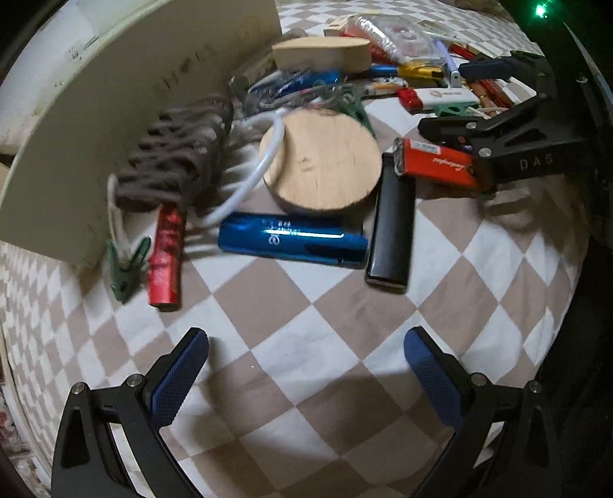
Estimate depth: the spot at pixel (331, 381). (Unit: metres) 0.103
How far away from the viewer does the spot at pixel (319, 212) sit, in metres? 0.113
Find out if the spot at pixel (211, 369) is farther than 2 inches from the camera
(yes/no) Yes
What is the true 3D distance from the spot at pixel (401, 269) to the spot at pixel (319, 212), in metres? 0.048
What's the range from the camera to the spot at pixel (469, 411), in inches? 1.9
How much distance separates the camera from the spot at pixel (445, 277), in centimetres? 10.7
